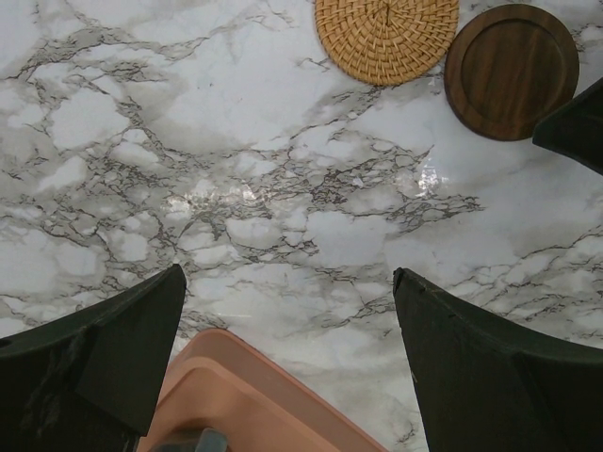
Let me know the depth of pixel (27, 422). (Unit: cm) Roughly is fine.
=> 7 cm.
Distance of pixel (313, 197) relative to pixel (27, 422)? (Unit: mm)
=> 215 mm.
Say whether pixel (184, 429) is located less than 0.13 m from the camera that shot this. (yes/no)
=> No.
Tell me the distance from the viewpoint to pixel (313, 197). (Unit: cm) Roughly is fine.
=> 27 cm.
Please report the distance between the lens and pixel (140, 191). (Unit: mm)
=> 269 mm.
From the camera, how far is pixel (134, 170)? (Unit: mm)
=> 268 mm.
